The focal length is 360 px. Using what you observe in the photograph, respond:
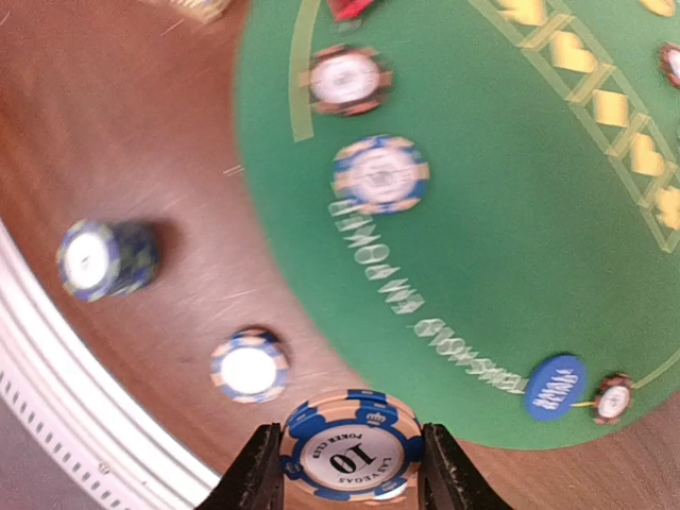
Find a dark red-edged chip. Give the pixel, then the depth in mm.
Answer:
(345, 80), 169 mm

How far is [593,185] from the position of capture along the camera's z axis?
0.190m

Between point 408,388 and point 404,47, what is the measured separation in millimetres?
198

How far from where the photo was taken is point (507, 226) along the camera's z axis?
0.192 metres

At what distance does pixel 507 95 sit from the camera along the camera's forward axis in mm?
184

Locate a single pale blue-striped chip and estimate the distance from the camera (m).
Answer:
(250,367), 0.185 m

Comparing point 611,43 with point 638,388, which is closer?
point 611,43

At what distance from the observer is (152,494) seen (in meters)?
0.205

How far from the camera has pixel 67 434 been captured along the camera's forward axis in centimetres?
19.9

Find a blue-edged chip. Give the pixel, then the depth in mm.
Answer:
(380, 173), 178 mm

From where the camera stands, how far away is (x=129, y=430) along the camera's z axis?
20.2cm

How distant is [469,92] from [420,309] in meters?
0.127

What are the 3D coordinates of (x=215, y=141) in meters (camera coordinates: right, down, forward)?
(-0.073, -0.062, 0.187)

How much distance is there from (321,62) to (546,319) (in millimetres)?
198

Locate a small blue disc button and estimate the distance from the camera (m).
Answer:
(553, 386), 0.198 m

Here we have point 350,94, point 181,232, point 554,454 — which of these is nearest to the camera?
point 350,94

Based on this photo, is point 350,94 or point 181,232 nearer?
point 350,94

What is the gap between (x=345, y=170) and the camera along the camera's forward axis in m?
0.177

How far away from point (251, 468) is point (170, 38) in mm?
230

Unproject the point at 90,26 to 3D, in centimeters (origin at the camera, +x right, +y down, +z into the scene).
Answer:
(-18.0, -16.1, 17.5)

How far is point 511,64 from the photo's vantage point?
0.598 ft

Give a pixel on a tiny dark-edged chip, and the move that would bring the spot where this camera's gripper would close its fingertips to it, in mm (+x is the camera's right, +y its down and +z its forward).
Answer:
(613, 396), offset (195, 51, 107)
